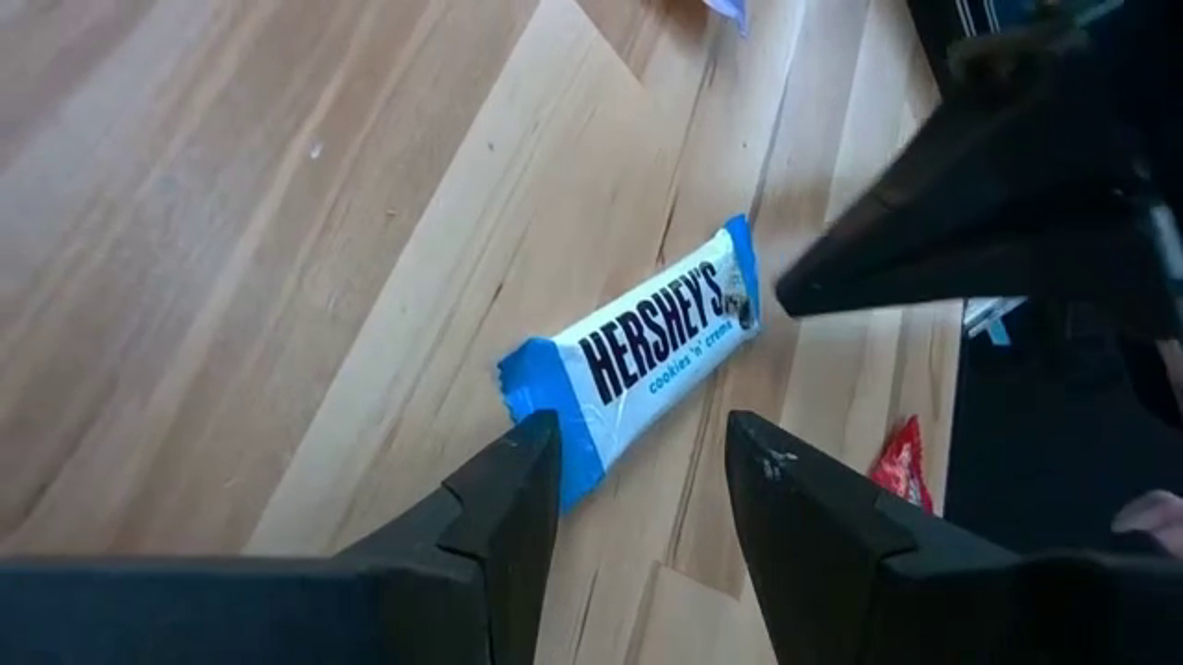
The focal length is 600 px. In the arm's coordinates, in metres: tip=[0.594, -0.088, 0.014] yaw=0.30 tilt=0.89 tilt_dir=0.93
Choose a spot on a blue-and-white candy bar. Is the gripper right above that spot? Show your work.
Blue-and-white candy bar: at (636, 361)
Spot straight below the gripper: (586, 439)
Error right in the picture: about 0.015 m
Error up in the picture: about 0.017 m
Picture right, in the arm's axes = (cos(yaw), sin(yaw)) = (cos(0.30), sin(0.30)) = (0.955, 0.296)
Picture up, in the arm's axes = (-sin(yaw), cos(yaw)) = (-0.296, 0.955)
Move = error right * picture right + error up * picture up = 0.015 * (0.955, 0.296) + 0.017 * (-0.296, 0.955) = (0.009, 0.021) m
Target = tip + move = (0.594, -0.088) + (0.009, 0.021) = (0.603, -0.067) m
Distance to move = sqrt(0.009^2 + 0.021^2) = 0.023 m
Lined up (within 0.02 m)? 0.023 >= 0.02, so no
